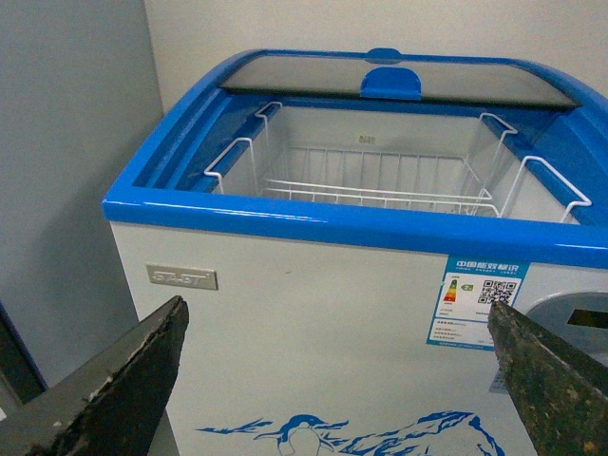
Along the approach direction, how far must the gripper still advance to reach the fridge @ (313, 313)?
8.0 in.

